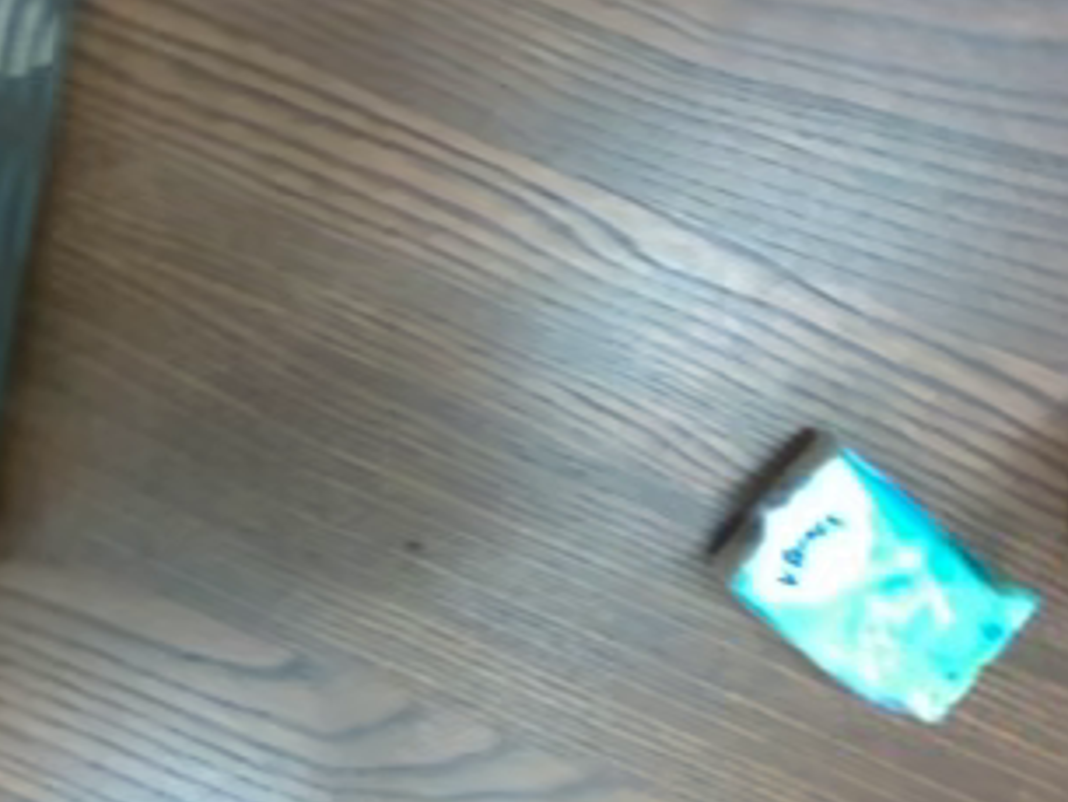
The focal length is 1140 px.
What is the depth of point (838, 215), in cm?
32.2
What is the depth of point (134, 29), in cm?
32.0
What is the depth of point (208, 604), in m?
0.353
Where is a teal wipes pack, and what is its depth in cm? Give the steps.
Pixel: (845, 562)
Edge pixels: (760, 500), (980, 674)
Size in the image = √((980 − 760)² + (674 − 500)²) = 280 px
True size ≈ 7.8 cm
Depth = focal length × true size / size in the image = 1140 × 7.8 / 280 = 31.8 cm
